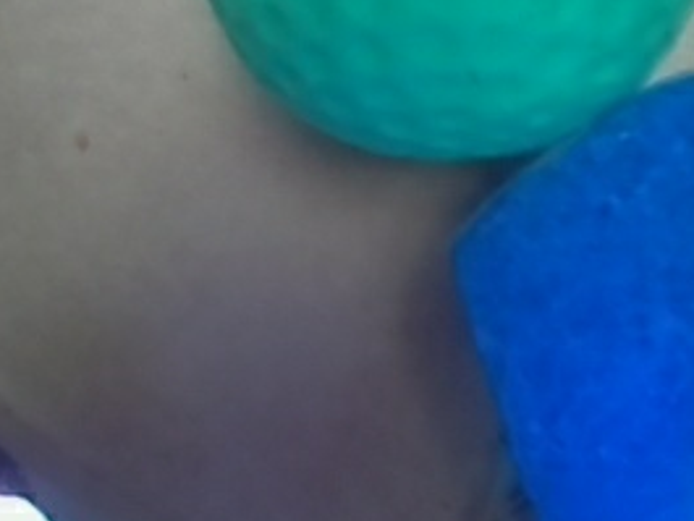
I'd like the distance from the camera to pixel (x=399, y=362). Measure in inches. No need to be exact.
4 in
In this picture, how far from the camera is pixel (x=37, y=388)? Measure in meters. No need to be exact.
0.09 m
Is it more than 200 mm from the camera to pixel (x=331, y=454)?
no
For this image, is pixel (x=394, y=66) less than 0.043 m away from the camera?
no
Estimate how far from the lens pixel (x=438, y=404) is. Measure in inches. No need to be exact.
4 in
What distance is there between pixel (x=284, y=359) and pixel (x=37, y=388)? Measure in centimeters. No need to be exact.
3 cm
